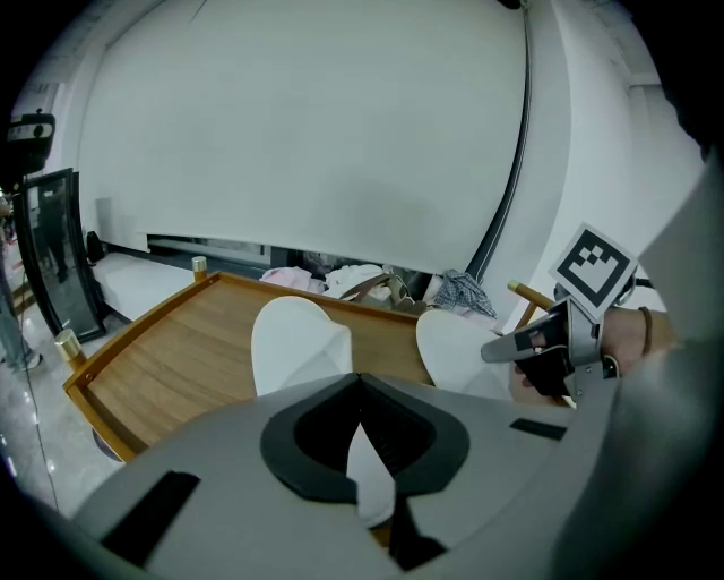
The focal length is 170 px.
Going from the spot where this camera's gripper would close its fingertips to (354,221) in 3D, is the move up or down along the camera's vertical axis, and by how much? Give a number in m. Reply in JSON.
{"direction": "up", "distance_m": 0.318}

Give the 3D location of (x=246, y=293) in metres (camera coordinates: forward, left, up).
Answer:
(0.256, 0.185, -0.003)

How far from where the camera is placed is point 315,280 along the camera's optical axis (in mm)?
757

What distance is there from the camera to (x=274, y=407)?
6.5 centimetres

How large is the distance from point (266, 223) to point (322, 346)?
60.5 centimetres

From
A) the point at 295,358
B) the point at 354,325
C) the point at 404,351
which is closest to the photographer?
the point at 295,358

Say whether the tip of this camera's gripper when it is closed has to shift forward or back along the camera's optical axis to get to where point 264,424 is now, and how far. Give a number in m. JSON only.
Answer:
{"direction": "back", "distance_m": 0.059}

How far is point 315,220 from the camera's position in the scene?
0.592m

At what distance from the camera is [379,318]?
293 millimetres

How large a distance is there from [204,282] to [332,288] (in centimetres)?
40.9

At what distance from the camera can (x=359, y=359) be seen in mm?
206

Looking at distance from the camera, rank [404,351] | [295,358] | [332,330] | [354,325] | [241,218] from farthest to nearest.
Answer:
1. [241,218]
2. [354,325]
3. [404,351]
4. [332,330]
5. [295,358]

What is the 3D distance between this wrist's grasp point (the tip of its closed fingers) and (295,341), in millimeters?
95

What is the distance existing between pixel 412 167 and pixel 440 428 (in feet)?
2.301

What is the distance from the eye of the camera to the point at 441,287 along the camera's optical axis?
689 mm

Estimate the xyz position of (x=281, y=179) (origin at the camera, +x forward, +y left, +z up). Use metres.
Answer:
(0.506, 0.266, 0.396)

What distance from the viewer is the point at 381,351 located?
227mm

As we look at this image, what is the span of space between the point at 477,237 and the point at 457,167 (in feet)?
1.069

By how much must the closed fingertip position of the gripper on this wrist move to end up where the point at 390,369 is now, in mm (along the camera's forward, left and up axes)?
(91, -34, -44)

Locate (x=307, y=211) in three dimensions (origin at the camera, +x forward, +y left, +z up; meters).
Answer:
(0.573, 0.181, 0.295)

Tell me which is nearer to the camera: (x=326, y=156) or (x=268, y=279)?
(x=326, y=156)

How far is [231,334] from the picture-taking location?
17.9cm

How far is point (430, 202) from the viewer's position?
1.910 feet

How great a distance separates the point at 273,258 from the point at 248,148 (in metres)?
0.435

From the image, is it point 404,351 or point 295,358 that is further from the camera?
point 404,351

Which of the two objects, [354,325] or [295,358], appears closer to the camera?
[295,358]

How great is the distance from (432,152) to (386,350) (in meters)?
0.681
